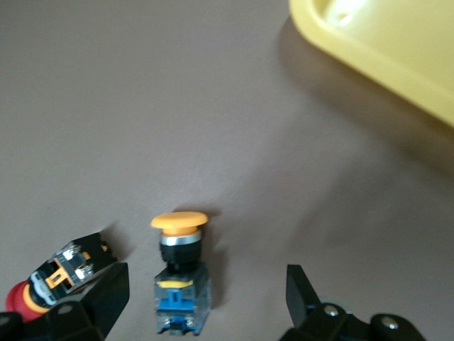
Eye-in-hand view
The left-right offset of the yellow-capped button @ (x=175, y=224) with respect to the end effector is 2.4cm left.
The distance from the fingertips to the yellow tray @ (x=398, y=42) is 19.7cm.
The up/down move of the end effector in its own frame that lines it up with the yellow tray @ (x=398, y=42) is 14.5cm up.
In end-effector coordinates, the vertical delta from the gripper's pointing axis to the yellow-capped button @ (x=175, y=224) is 2.3cm up.
